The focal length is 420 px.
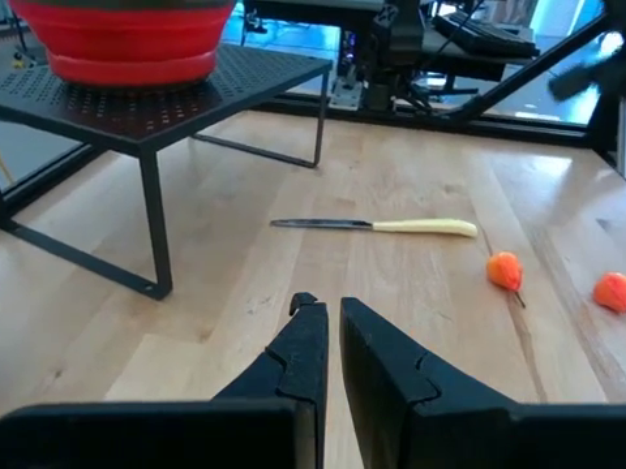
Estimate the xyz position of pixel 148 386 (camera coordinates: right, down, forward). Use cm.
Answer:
(-10.9, 10.0, 27.2)

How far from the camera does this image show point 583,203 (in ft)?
1.800

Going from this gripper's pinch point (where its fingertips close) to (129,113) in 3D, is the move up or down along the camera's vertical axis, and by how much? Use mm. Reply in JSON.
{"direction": "up", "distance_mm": 109}

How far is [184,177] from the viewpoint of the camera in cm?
52.4

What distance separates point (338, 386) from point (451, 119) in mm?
588

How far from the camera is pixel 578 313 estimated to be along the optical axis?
370 mm

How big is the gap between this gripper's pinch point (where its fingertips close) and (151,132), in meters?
0.220

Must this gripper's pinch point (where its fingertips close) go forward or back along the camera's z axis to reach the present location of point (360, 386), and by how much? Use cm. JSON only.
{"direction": "back", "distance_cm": 2.5}

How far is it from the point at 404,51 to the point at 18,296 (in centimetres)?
62.4

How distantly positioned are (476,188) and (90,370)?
48.7cm

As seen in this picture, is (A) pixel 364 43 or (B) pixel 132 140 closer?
(B) pixel 132 140

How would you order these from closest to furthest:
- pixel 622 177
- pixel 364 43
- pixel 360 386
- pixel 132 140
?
1. pixel 360 386
2. pixel 132 140
3. pixel 622 177
4. pixel 364 43

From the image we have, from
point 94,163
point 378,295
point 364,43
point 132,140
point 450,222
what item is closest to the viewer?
point 132,140

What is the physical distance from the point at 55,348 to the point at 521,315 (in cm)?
36.5

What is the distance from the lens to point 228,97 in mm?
355

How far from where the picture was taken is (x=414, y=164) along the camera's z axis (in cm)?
61.3

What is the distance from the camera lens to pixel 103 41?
0.295m

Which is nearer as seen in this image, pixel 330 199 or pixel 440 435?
pixel 440 435

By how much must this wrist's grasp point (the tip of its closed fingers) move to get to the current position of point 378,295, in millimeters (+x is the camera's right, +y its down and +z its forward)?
(52, 32, 258)

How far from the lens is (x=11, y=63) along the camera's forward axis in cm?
358.9

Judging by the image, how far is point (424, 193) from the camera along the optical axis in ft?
1.770

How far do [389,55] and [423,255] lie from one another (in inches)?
15.94

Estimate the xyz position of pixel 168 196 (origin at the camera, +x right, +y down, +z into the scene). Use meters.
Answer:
(-0.168, -0.045, 0.483)

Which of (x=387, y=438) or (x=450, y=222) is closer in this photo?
(x=387, y=438)

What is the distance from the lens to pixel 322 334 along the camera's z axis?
8.3 centimetres

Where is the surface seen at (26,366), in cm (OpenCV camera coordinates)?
(-19.5, 9.0, 27.4)

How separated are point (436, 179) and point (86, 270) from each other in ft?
1.431
